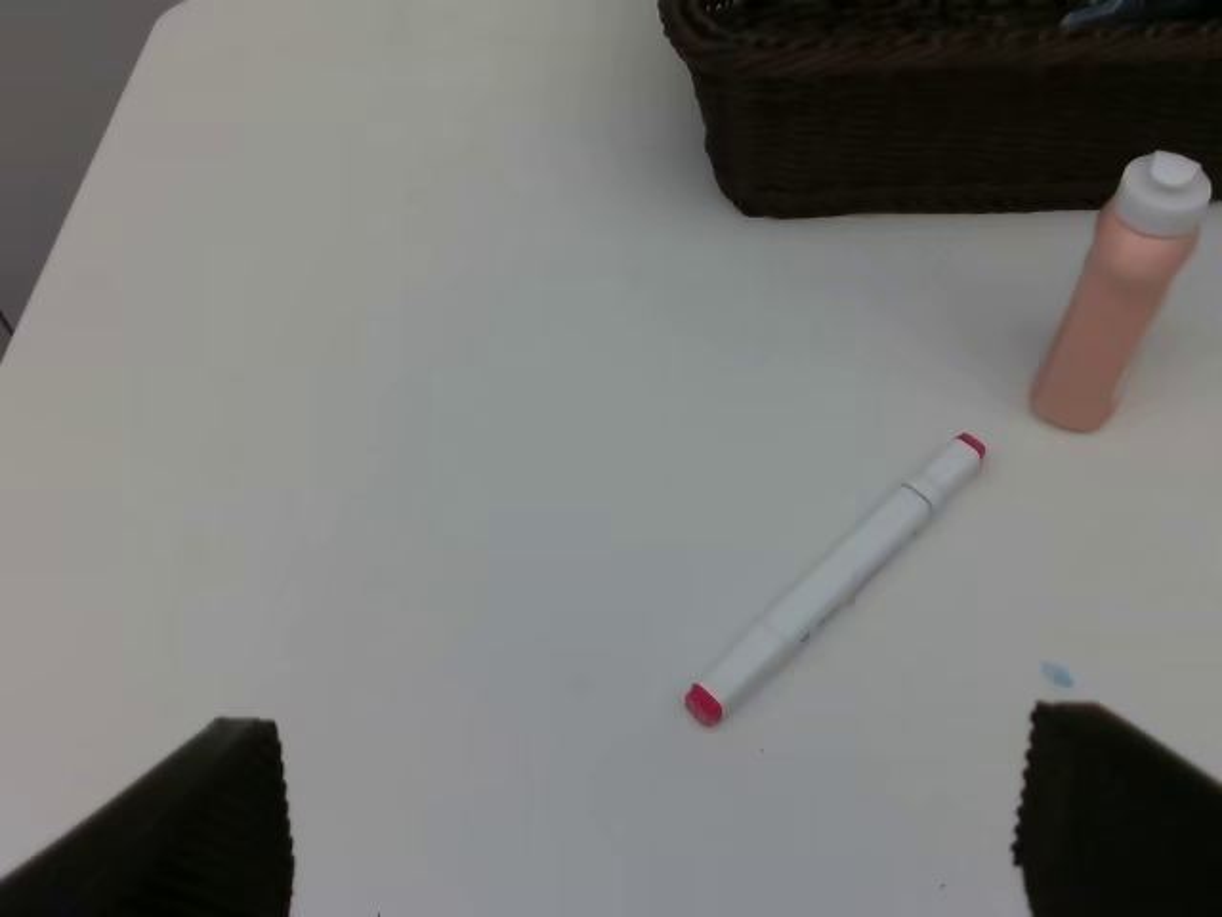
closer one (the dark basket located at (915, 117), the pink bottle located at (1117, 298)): the pink bottle
